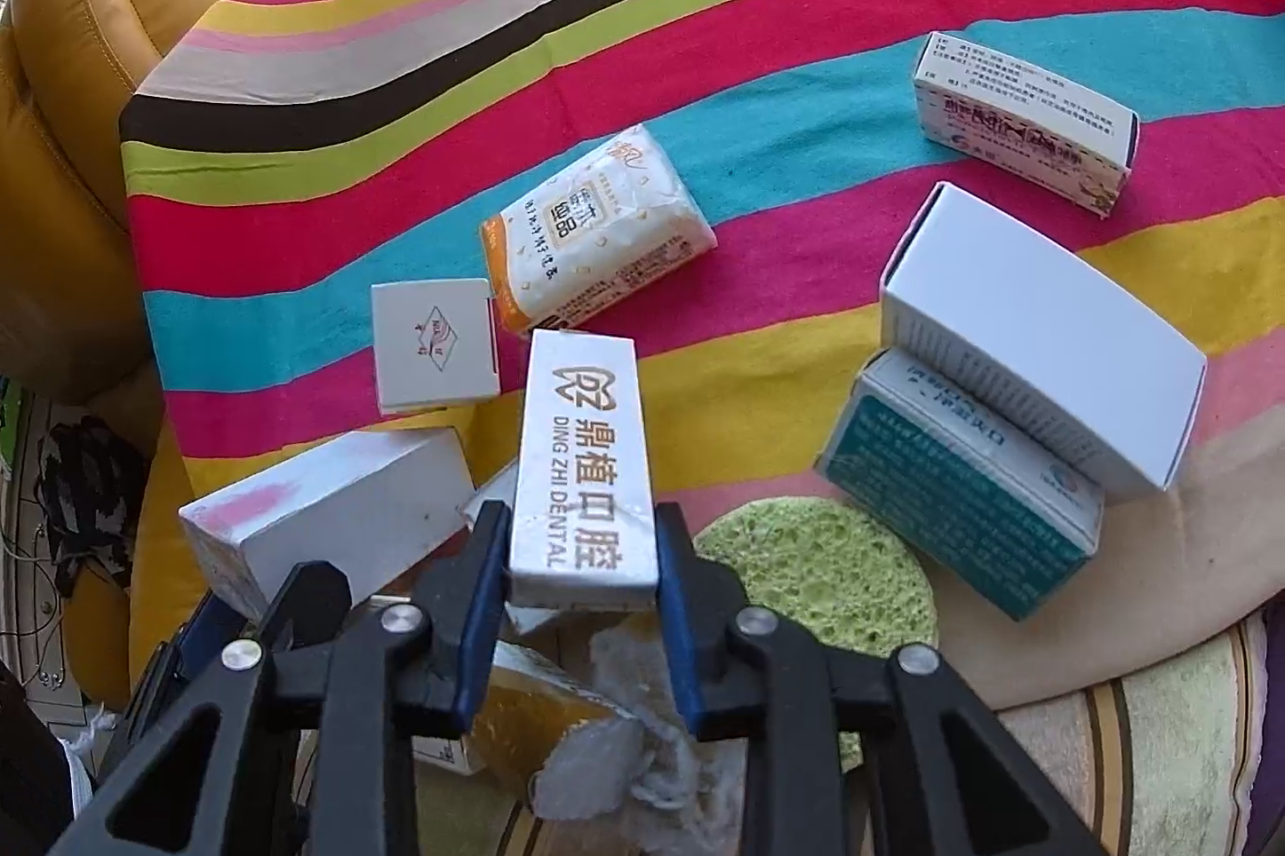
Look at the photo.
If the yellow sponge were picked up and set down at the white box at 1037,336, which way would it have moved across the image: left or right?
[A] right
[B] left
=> A
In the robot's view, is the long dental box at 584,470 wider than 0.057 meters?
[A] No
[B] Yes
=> A
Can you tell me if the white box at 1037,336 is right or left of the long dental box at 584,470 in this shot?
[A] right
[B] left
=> A
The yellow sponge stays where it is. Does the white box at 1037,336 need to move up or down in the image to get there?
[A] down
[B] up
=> A
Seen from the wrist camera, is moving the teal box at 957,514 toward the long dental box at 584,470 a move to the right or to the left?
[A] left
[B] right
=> A
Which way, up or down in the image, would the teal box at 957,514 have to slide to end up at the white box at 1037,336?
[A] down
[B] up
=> B
